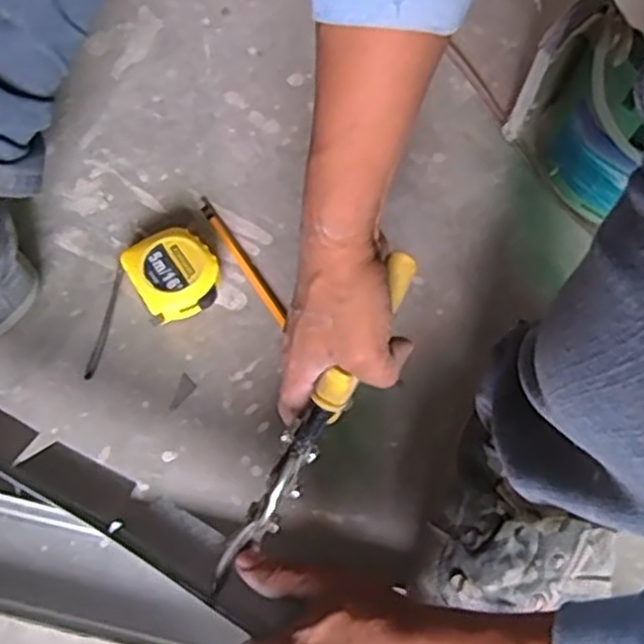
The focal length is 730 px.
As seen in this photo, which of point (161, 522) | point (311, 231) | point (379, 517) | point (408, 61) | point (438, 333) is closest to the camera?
point (408, 61)

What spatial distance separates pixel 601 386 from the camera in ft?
0.670

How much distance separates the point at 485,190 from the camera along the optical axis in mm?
673

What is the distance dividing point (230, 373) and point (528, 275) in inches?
10.60

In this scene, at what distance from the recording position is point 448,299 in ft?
2.045

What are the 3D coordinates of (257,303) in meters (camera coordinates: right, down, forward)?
(-0.054, -0.016, 0.607)

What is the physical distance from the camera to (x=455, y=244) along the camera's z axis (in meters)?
0.646

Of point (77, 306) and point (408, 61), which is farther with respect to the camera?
point (77, 306)

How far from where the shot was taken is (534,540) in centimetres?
45.6

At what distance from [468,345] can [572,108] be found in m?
0.219

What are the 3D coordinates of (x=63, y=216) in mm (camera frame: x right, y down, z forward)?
(-224, -91, 626)

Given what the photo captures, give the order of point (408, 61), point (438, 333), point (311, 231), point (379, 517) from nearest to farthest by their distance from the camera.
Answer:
point (408, 61) < point (311, 231) < point (379, 517) < point (438, 333)

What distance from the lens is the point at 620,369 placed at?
187mm

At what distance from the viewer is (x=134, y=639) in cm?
50.5

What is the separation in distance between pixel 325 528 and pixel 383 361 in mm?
175

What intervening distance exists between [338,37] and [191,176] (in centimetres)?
30.0

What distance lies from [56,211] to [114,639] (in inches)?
13.78

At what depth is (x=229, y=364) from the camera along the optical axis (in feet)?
1.922

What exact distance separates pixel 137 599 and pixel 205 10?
1.795 feet

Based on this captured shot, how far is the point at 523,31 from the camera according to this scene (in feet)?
2.398

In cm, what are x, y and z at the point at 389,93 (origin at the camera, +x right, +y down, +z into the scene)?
(3.5, -11.9, 38.2)

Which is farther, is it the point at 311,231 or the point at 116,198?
the point at 116,198

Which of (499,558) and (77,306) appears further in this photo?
(77,306)
